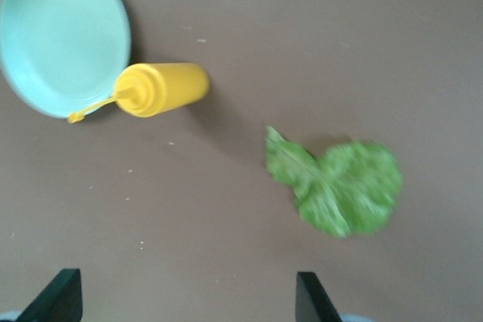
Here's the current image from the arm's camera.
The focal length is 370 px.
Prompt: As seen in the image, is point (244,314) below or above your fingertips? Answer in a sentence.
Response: Point (244,314) appears below the fingertips in the image.

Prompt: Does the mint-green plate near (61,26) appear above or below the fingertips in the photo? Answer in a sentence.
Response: In the photo, the mint-green plate near (61,26) is above the fingertips.

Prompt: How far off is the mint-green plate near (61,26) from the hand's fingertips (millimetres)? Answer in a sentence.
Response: Distance is 433 mm.

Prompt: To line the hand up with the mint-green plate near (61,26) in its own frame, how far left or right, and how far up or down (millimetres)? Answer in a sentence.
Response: Shift 192 mm left and 180 mm up.

